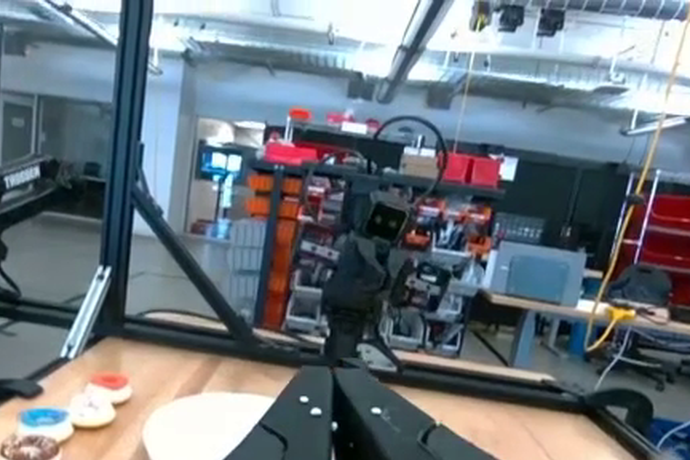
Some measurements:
Give the fingertip-relative position of the dark brown drizzled donut, gripper frame. [cm] A rough figure will do. 23 centimetres to the left / 22 centimetres down / 26 centimetres forward.
